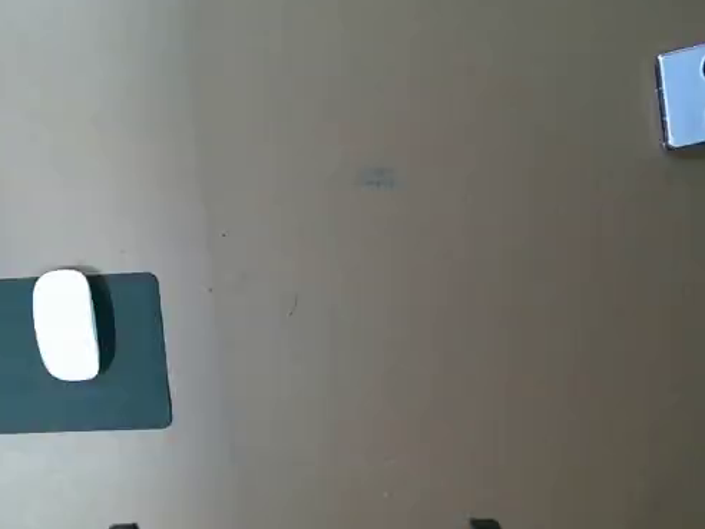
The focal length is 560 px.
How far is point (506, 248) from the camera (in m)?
0.545
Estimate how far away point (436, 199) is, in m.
0.539
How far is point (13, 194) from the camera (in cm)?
54.8
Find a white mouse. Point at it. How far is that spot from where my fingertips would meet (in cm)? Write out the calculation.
Where the fingertips would meet: at (309, 525), depth ≈ 15.6 cm
White mouse: at (62, 300), depth ≈ 55.0 cm
Ahead = object depth - fingertip depth = 55.0 - 15.6 = 39.4 cm
Right of the fingertips ≈ -26.8 cm
Down from the fingertips ≈ -8.5 cm
Straight-line distance = √(ahead² + right² + down²) = √(39.4² + (-26.8)² + (-8.5)²) = 48.4 cm
